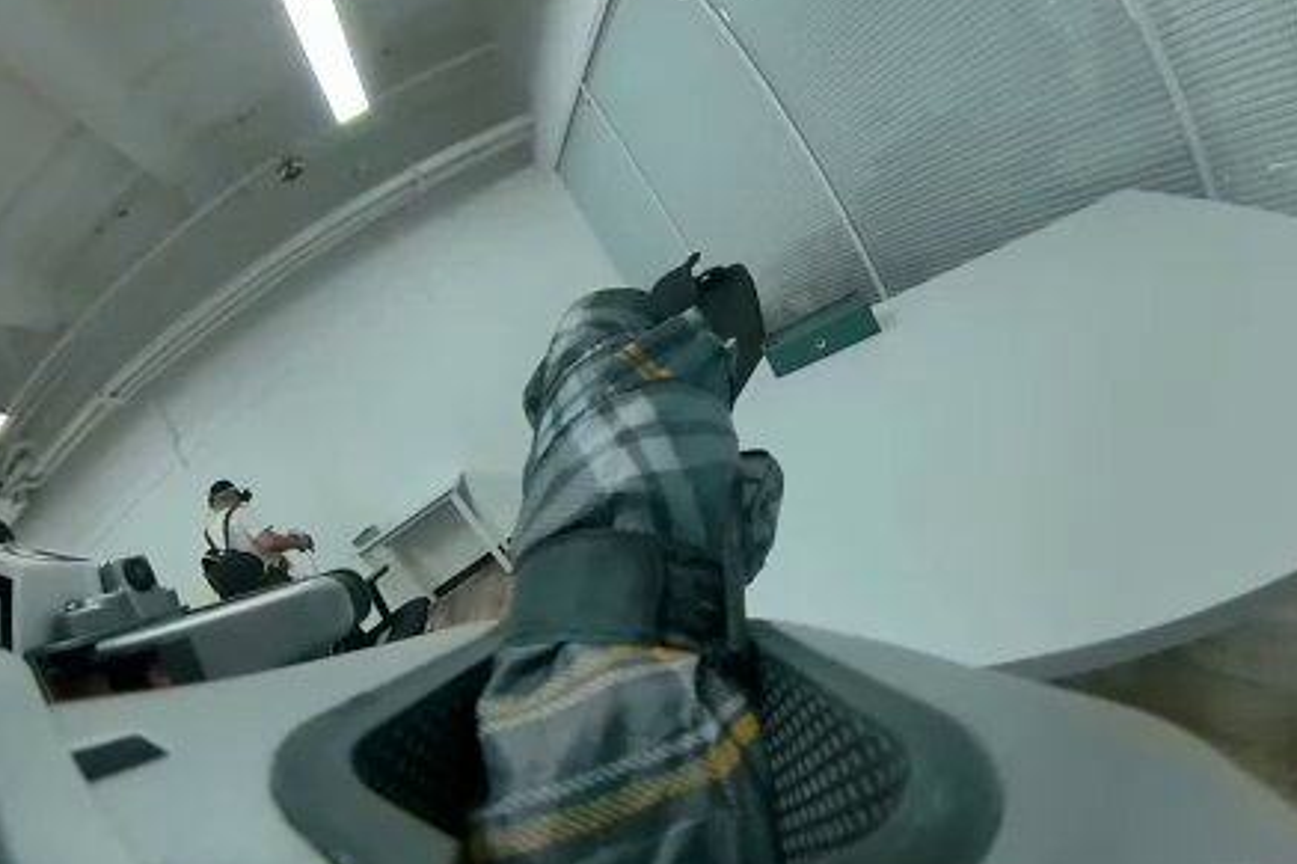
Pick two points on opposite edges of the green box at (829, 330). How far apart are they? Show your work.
Actual size ≈ 22.2 cm
Edge pixels: (770, 358), (870, 312)
Size in the image = sqrt((870 - 770)^2 + (358 - 312)^2) = 110 px
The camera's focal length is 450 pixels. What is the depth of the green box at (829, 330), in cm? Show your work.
Distance = focal length * actual size / size in the image = 450 * 22.2 / 110 = 90.8 cm
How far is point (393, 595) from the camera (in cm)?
292.0
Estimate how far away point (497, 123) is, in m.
3.14
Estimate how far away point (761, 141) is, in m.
1.55
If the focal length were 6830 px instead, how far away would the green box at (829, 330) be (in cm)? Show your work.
Distance = focal length * actual size / size in the image = 6830 * 22.2 / 110 = 1378.4 cm
